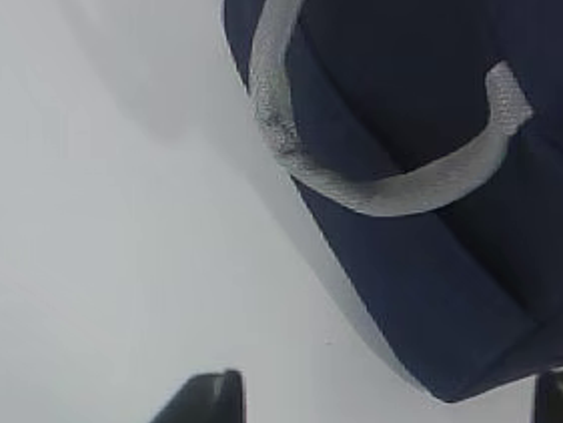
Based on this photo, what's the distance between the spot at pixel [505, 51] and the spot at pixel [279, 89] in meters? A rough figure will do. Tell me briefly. Close to 0.11m.
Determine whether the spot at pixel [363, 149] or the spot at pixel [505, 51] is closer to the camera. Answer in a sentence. That would be the spot at pixel [505, 51].
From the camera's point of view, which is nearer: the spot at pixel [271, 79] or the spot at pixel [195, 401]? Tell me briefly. Going with the spot at pixel [195, 401].
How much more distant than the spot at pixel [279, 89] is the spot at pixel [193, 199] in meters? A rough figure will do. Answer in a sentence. The spot at pixel [193, 199] sits 0.11m further back.
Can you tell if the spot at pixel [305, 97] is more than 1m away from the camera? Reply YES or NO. NO
